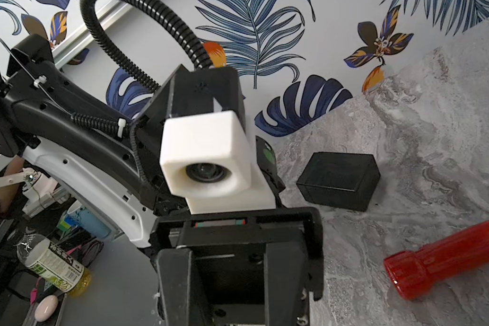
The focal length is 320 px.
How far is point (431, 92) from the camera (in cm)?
55.3
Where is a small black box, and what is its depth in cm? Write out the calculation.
Location: (340, 177)
Edge pixels: (334, 206), (342, 153)
Apparent span = √((342 − 334)² + (206 − 153)²) = 54 px
Actual span ≈ 8.1 cm
Distance = focal length × actual span / apparent span = 320 × 8.1 / 54 = 48.0 cm
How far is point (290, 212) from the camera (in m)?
0.187
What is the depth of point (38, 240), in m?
0.688
